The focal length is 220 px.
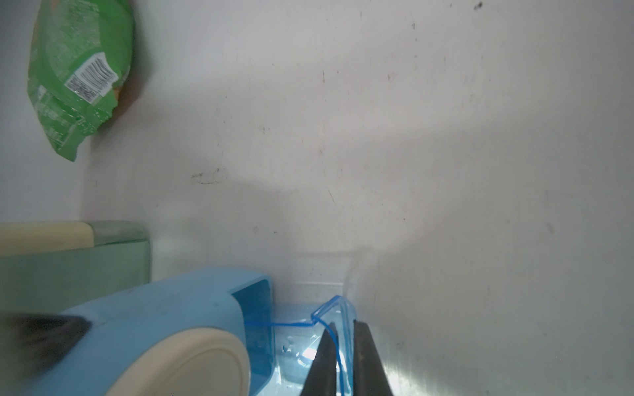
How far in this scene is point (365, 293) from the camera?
4.30 inches

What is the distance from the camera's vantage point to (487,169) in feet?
0.292

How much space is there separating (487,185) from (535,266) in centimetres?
3.2

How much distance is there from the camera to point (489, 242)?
0.291 feet

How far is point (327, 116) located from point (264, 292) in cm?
9.4

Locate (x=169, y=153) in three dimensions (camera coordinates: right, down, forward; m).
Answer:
(-0.123, -0.037, 0.171)

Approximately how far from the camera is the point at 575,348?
7.8cm

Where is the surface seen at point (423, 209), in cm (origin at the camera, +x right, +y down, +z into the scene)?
(4.2, 0.2, 9.8)

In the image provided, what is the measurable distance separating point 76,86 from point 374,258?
24.6cm

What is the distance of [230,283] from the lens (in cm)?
10.7

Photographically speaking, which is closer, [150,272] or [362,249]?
[362,249]

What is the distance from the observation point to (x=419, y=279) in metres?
0.099

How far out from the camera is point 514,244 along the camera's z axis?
8.5cm

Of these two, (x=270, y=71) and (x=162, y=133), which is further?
(x=162, y=133)

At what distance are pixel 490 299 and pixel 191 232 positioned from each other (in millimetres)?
180

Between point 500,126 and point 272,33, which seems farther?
point 272,33

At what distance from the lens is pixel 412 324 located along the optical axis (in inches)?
3.97

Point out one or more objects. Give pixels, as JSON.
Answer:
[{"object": "clear blue tray", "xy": [295, 343]}]
